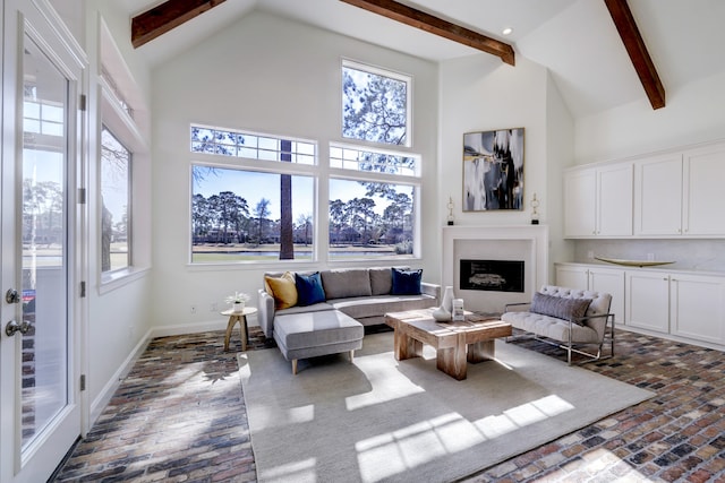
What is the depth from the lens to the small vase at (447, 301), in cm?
351.8
